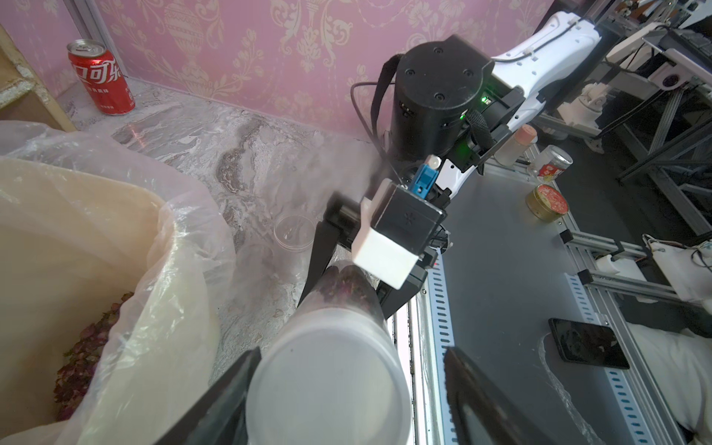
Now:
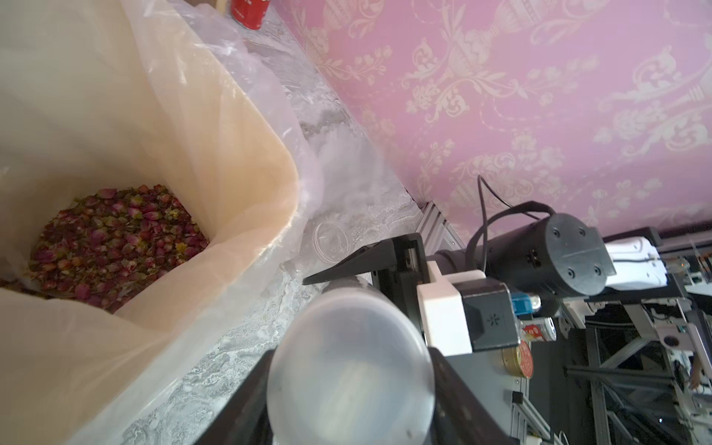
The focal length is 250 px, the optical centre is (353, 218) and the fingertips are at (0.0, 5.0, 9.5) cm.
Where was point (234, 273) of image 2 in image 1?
[131, 320]
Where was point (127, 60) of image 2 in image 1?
out of view
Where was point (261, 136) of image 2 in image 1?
[116, 192]
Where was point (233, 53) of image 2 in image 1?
[40, 144]
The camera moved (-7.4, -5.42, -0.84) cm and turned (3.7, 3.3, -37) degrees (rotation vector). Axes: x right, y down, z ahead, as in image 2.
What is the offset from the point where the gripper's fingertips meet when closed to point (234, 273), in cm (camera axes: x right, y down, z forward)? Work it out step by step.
In image 1: (131, 320)
Lens distortion: small
With the camera's turn undone = (131, 320) rotated by (-3.7, -3.3, 37) degrees = (79, 173)
Disparity in x = 79 − 234 = -155 px
Pixels from centre = 79 − 353 = -274 px
Depth = (focal length × move right − pixels from centre × move ahead) / disparity = (250 × (-7.4) − (-274) × (-0.84)) / (-155) = (-1850 − 230.16) / (-155) = -2080.16 / (-155) = 13.4 cm
Right of the camera ≈ -6.4 cm
Down from the camera ≈ 2.7 cm
Offset = (right, down, depth) − fingertips = (-6.4, 2.7, 13.4) − (0.0, 5.0, 9.5) = (-6.4, -2.3, 3.9) cm
Is that point where the fingertips would close? no
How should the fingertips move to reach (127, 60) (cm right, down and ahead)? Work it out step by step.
In image 1: out of view, so can't triangulate
Depth by eye ≈ 19.6 cm
Right of the camera ≈ -17.7 cm
Down from the camera ≈ -11.6 cm
Offset = (right, down, depth) − fingertips = (-17.7, -11.6, 19.6) − (0.0, 5.0, 9.5) = (-17.7, -16.6, 10.1) cm
Is that point where the fingertips would close? no
